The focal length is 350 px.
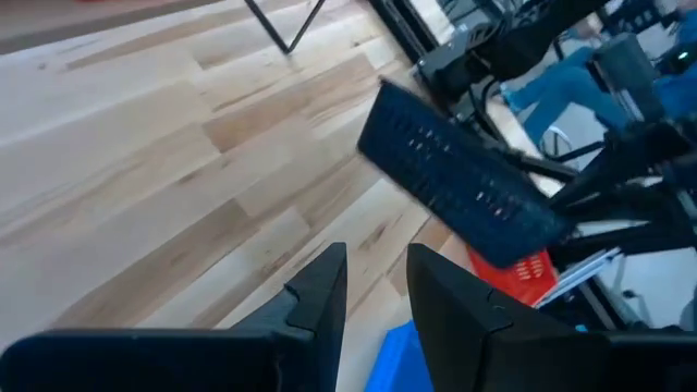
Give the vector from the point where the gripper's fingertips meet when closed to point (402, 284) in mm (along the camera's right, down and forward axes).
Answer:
(56, 91, 346)

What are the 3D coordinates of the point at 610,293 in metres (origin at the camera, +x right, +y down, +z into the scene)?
(0.520, 0.189, 0.699)

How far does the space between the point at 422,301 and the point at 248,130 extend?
1.172 feet

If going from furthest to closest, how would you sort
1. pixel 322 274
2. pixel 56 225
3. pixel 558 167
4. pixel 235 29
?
pixel 558 167
pixel 235 29
pixel 56 225
pixel 322 274

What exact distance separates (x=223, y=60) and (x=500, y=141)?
470 mm

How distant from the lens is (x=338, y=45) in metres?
0.522

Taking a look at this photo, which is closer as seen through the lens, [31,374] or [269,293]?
[31,374]

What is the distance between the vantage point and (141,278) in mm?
306

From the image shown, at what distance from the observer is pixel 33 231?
0.277 meters

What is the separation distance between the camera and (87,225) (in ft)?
0.972

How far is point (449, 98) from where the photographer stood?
0.597 metres

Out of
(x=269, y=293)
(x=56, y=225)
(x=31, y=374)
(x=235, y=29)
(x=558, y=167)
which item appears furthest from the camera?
(x=558, y=167)

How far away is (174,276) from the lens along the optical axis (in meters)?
0.320

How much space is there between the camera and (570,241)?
615mm

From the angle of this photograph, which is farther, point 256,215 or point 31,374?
point 256,215

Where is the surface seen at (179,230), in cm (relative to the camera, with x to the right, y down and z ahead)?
(-16.3, 3.0, 33.4)

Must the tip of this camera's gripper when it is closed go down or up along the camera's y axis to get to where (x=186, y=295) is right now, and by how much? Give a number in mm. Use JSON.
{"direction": "down", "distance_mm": 69}

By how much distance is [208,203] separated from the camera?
1.167ft

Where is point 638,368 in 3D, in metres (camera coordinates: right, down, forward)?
(0.030, 0.018, 0.036)

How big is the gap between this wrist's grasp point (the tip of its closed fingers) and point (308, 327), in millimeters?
54

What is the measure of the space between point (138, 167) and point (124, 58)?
118 millimetres

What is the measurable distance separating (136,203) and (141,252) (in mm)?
46

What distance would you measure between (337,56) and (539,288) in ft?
1.510

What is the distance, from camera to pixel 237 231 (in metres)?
0.363

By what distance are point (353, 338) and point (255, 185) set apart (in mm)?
203

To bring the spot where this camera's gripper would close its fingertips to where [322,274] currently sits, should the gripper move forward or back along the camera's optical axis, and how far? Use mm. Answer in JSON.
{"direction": "back", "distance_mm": 28}

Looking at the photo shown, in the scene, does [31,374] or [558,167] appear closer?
[31,374]
